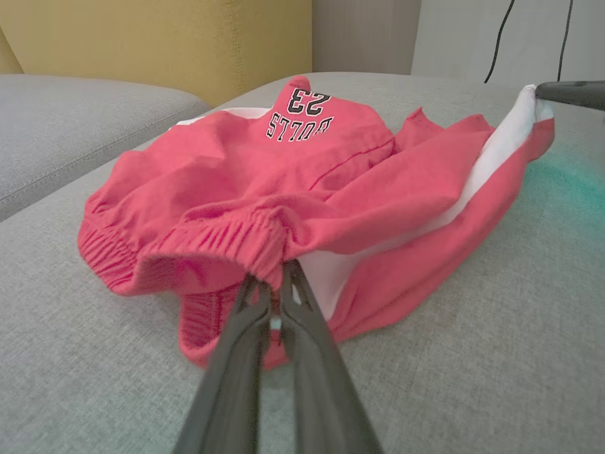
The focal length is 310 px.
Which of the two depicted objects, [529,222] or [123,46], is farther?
[123,46]

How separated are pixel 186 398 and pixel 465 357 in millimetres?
120

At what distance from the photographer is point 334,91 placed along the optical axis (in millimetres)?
425

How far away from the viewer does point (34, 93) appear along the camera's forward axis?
59.4 cm

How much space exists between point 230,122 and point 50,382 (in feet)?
0.72

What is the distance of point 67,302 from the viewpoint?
6.00 inches

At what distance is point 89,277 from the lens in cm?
16.6

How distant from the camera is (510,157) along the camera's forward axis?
19.6 centimetres

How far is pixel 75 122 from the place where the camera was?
1.538 ft

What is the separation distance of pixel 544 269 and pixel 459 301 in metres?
0.07

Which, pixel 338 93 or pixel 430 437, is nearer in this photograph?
pixel 430 437

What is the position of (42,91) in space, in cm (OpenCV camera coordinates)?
(-56.2, -29.7, 61.4)

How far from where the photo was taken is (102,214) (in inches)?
5.62

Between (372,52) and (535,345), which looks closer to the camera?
(535,345)

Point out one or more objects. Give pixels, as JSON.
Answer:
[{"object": "gathered band", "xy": [223, 242]}]

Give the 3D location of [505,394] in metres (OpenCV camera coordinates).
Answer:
(0.084, 0.069, 0.129)

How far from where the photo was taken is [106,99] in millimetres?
546

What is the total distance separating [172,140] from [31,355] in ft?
0.52
